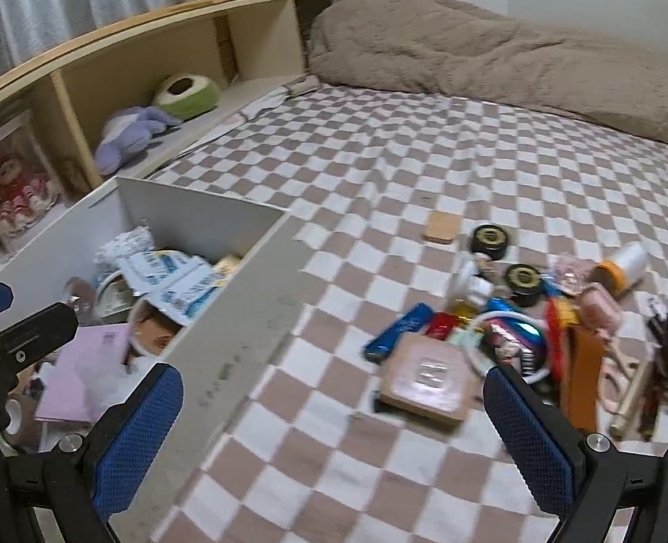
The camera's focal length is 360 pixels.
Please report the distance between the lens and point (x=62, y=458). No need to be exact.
5 cm.
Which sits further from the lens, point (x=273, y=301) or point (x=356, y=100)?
Point (x=356, y=100).
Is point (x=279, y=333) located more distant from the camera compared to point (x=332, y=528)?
Yes.
